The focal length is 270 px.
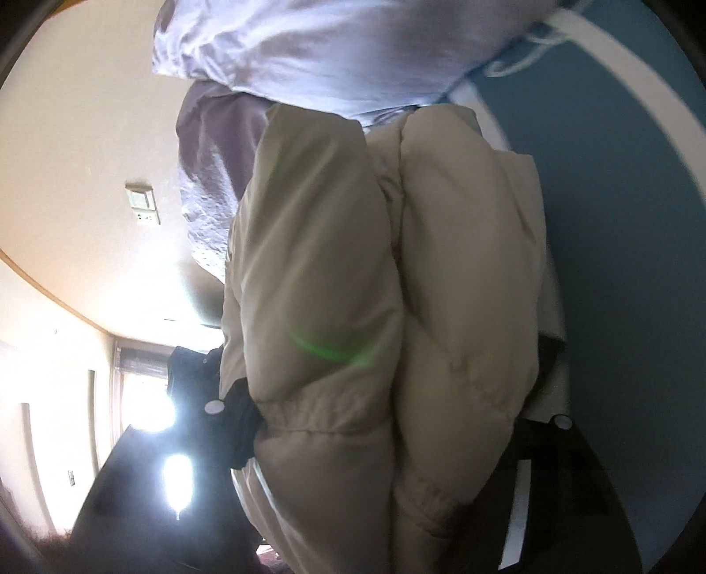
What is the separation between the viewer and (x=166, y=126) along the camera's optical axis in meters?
0.344

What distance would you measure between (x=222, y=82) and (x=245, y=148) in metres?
0.105

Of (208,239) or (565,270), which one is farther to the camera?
(208,239)

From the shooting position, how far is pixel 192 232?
1.579 ft

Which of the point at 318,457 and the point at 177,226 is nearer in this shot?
the point at 318,457

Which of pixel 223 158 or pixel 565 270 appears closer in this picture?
pixel 565 270

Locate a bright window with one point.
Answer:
(146, 397)

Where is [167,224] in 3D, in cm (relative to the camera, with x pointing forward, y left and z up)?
(64.1, 53.4, 18.7)

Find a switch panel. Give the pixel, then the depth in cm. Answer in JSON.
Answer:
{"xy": [141, 205], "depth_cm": 53.5}

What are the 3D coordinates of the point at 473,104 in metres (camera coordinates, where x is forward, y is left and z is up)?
(0.176, -0.104, 0.158)

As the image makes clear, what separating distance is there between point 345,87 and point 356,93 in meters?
0.011

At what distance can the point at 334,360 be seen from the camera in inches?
2.65

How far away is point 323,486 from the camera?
6.3cm

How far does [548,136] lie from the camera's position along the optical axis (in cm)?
11.4

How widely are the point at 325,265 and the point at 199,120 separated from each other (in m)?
0.391

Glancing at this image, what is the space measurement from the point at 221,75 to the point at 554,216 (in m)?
0.353

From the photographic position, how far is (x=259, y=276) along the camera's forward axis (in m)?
0.074

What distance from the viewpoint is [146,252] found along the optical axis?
75.9cm

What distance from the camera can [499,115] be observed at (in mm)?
151
